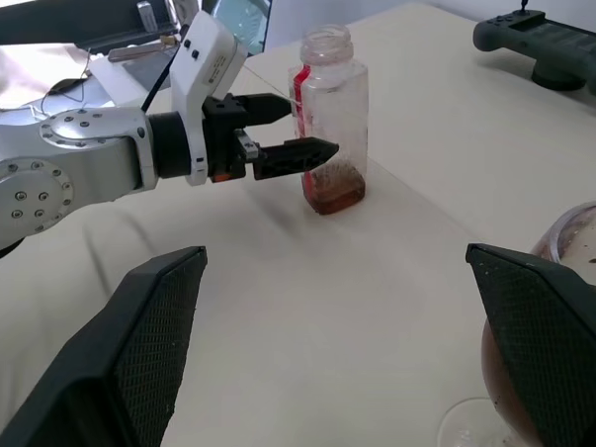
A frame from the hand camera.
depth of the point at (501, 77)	527 millimetres
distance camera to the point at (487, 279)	96 millimetres
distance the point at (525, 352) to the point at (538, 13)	611 millimetres
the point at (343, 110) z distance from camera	312 millimetres
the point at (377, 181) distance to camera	399 millimetres
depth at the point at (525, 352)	78 millimetres
